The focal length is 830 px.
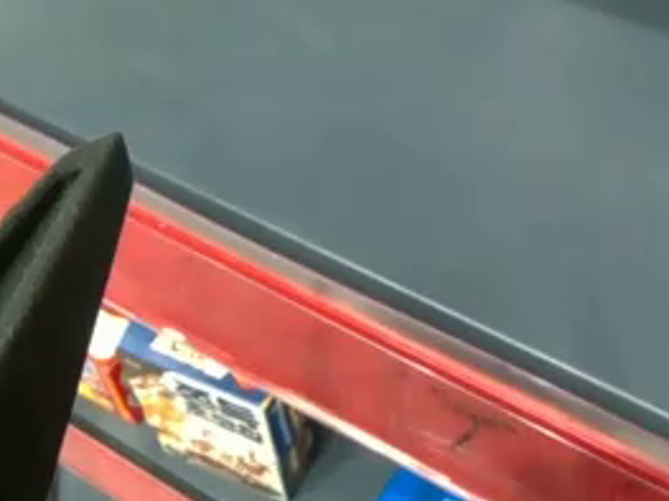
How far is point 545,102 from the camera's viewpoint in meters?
0.281

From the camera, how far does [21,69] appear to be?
1.001 feet

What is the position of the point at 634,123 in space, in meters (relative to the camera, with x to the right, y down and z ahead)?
(0.103, -0.043, 0.275)

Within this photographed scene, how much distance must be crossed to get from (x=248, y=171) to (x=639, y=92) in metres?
0.138

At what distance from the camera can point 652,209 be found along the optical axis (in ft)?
0.847

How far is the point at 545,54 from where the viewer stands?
291 mm

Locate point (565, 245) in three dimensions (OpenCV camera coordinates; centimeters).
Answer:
(7.2, -0.2, 25.2)

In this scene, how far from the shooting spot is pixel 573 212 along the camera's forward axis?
0.260m

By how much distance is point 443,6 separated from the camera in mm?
305

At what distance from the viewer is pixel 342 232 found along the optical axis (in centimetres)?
25.9

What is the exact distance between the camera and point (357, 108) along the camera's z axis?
283 millimetres

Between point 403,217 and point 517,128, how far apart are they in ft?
0.175

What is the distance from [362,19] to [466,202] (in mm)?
87

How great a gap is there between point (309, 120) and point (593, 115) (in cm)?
9.8

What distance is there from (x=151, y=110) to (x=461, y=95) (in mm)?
107

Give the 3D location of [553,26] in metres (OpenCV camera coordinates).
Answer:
(0.081, -0.083, 0.297)

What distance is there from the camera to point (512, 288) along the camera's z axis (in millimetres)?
241
